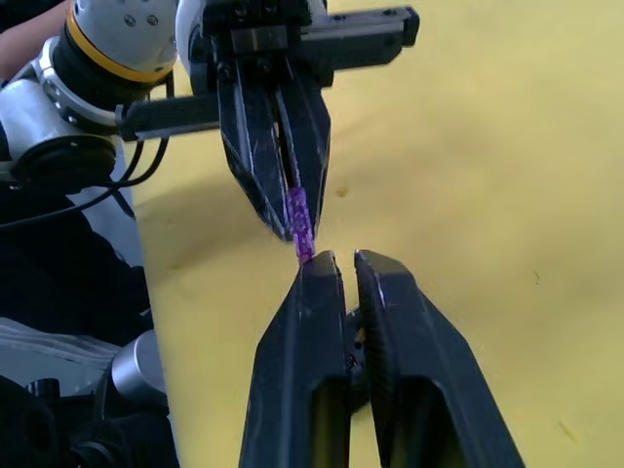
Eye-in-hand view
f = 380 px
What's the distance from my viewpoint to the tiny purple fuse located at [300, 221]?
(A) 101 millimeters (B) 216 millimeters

A

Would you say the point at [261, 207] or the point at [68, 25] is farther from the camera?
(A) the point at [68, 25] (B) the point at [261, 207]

A

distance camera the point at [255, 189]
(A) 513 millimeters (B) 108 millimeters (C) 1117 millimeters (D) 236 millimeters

B

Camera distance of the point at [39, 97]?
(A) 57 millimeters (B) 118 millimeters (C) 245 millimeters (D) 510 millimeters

C

